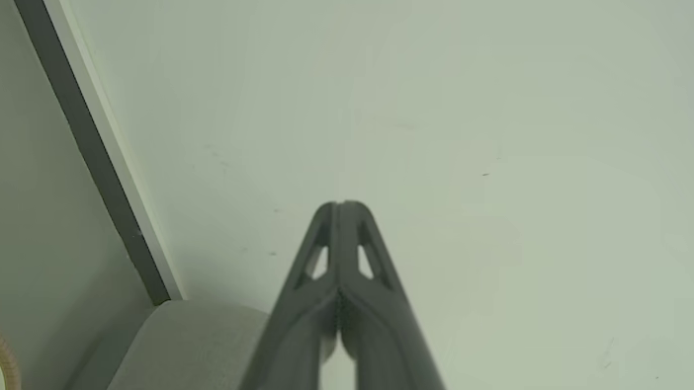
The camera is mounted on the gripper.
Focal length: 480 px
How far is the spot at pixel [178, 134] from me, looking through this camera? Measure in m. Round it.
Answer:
About 0.65 m from the camera.
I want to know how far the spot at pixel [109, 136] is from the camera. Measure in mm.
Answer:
It's about 654 mm away.
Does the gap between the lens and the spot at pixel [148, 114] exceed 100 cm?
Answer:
No.
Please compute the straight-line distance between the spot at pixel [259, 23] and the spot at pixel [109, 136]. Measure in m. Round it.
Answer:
My estimate is 0.28 m.
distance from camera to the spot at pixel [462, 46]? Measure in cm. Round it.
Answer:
Depth: 49 cm.
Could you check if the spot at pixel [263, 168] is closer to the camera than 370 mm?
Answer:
No.
